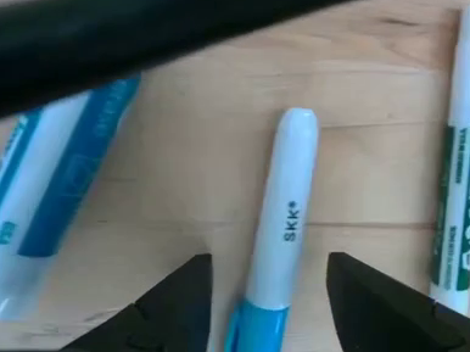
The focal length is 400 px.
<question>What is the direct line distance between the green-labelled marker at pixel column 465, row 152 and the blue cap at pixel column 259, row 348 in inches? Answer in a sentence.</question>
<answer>Measured point to point, the green-labelled marker and the blue cap are 2.6 inches apart.</answer>
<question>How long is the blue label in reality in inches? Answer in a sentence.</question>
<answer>At its longest, the blue label measures roughly 1.4 inches.</answer>
